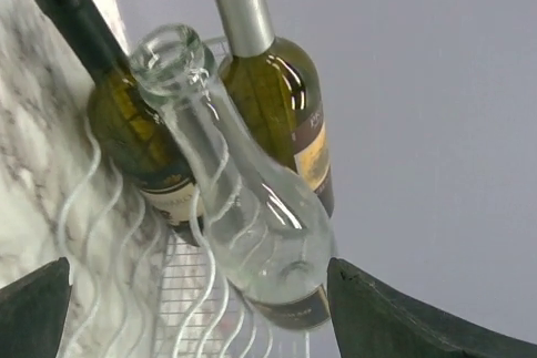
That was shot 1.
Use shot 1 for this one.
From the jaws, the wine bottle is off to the left as seen in the photo.
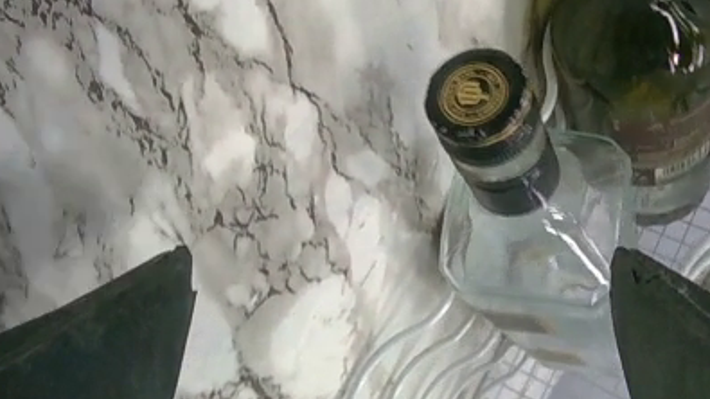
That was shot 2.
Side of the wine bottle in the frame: right.
